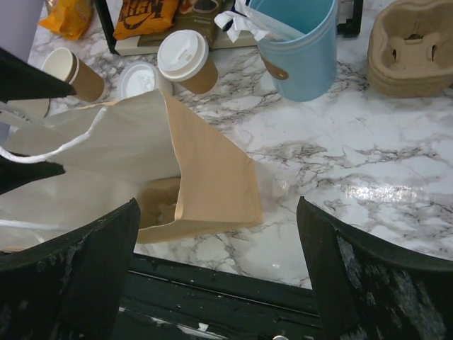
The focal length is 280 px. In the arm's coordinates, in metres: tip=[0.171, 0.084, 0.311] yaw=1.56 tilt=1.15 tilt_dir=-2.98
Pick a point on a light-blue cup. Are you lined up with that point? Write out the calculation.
Light-blue cup: pixel (301, 64)
Spot straight below the gripper: (296, 229)
Gap right in the image ≈ 0.036 m
Gap up in the image ≈ 0.204 m
Image right, in the arm's axes = (cos(yaw), sin(yaw)) = (cos(1.56), sin(1.56)) = (0.011, 1.000)
Image up, in the arm's axes = (-sin(yaw), cos(yaw)) = (-1.000, 0.011)
Move = gap right * image right + gap up * image up = 0.036 * (0.011, 1.000) + 0.204 * (-1.000, 0.011) = (-0.204, 0.038) m
Goal = tip + move = (0.171, 0.084) + (-0.204, 0.038) = (-0.033, 0.122) m
Distance to move = sqrt((-0.204)^2 + 0.038^2) = 0.208 m
Lined up (within 0.02 m)? 0.208 >= 0.02, so no
